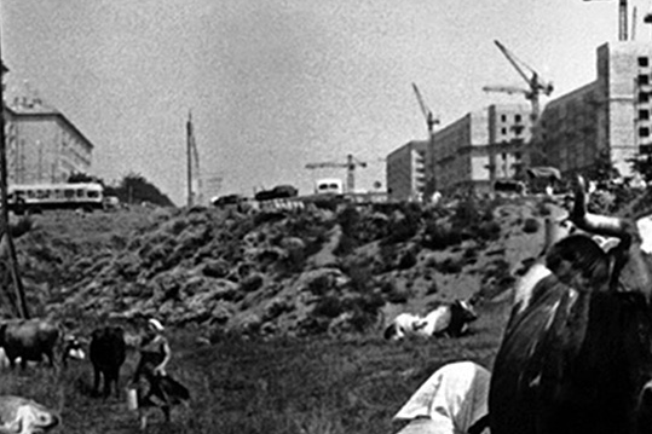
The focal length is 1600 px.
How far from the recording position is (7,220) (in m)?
39.8

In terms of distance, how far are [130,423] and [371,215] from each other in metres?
37.9

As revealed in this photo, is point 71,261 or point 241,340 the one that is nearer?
point 241,340

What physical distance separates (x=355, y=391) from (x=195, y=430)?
3547 millimetres

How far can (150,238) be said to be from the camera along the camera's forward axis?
6891cm

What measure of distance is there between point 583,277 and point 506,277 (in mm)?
39603

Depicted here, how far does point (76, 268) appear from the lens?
69888 millimetres

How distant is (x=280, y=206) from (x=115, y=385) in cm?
4350

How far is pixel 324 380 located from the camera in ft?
82.0

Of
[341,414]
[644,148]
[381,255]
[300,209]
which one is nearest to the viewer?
[341,414]

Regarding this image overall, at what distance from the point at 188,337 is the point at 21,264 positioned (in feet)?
104

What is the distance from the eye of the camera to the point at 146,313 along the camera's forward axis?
178 feet

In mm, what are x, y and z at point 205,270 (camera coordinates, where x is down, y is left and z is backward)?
(1980, 4497, -59242)

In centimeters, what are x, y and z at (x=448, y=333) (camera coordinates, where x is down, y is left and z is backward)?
(258, -270, -3544)

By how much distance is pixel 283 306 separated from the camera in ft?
163

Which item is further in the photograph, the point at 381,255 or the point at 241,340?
the point at 381,255

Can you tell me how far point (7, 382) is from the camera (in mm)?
27932

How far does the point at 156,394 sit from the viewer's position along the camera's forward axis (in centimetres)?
2327

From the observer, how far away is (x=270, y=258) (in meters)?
58.2

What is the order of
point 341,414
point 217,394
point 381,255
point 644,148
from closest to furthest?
1. point 341,414
2. point 217,394
3. point 381,255
4. point 644,148

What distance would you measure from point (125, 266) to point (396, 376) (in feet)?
139

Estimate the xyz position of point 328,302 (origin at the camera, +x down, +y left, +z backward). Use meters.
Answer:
(2.55, -0.07, -47.33)

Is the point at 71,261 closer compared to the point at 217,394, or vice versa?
the point at 217,394
